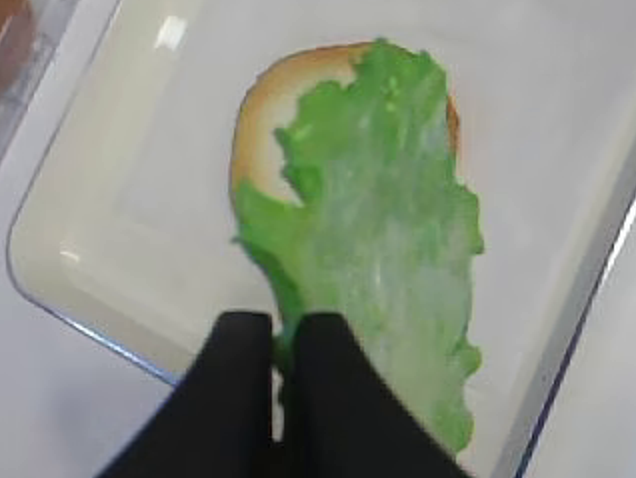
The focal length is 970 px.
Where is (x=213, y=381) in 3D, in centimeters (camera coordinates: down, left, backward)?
(1.4, 1.1, -9.9)

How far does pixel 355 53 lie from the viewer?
39.0cm

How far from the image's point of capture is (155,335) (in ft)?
1.391

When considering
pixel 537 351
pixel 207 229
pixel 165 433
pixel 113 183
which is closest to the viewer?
pixel 165 433

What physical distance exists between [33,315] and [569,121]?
0.260 m

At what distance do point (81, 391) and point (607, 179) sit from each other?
24.3cm

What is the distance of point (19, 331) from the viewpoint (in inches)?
18.21

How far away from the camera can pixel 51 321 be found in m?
0.455

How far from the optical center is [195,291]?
0.421 m

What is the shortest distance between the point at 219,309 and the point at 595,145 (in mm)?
166

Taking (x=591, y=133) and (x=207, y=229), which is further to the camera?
(x=207, y=229)

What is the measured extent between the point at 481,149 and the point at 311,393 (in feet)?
0.941

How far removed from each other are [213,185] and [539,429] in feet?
0.567

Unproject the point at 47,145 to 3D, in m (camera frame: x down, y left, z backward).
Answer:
(-0.047, 0.135, -0.482)

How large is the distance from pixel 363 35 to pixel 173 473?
343mm

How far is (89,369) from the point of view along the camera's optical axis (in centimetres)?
43.9

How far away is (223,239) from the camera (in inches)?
16.51

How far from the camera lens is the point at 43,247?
17.75 inches

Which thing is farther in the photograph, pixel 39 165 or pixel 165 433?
pixel 39 165

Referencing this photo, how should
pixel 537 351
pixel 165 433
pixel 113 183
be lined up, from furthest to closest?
pixel 113 183 > pixel 537 351 > pixel 165 433

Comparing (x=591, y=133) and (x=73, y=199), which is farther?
(x=73, y=199)

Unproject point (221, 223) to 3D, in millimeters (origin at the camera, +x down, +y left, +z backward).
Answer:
(-7, 42, -421)

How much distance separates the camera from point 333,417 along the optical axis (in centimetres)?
9.2
